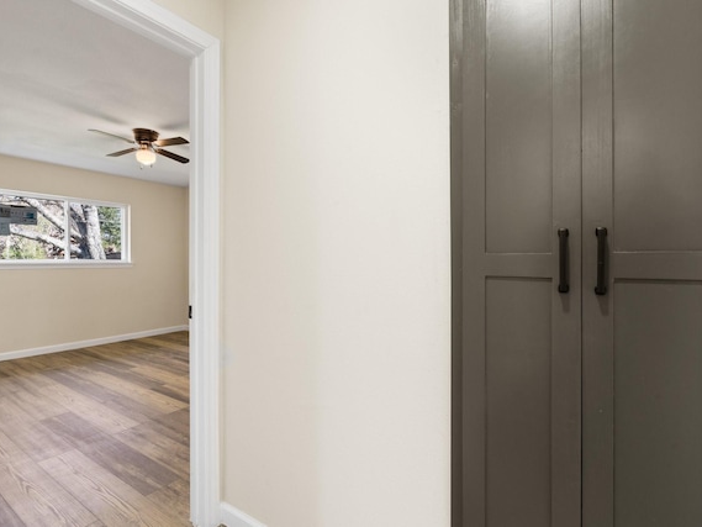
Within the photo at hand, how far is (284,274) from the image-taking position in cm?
144

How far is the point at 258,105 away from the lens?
60.0 inches

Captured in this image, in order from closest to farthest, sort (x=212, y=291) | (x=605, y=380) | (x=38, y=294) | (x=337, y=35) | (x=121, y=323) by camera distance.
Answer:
(x=605, y=380) < (x=337, y=35) < (x=212, y=291) < (x=38, y=294) < (x=121, y=323)

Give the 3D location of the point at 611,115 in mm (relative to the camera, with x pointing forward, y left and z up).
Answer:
(851, -612, 348)

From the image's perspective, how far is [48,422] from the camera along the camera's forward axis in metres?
2.71

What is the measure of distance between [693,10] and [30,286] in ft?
19.9

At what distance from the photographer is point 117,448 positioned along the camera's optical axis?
2342 millimetres

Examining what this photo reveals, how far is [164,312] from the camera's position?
5.96m

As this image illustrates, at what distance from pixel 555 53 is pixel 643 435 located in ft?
3.06

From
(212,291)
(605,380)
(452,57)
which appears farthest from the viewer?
(212,291)

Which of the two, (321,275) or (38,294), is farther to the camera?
(38,294)

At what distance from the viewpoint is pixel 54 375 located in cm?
378

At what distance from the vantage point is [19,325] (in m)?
4.39

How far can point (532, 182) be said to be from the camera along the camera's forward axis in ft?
3.08

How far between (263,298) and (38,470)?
1874 millimetres

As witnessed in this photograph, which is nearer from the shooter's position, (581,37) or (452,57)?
(581,37)

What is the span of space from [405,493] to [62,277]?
543 centimetres

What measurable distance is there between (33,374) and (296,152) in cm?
427

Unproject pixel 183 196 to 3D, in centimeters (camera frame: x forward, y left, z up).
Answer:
(617, 287, 114)

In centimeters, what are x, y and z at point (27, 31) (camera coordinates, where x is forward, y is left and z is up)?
(196, 176, 126)

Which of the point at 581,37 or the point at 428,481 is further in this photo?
the point at 428,481

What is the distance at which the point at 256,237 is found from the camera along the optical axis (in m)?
1.53

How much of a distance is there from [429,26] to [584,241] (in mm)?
769
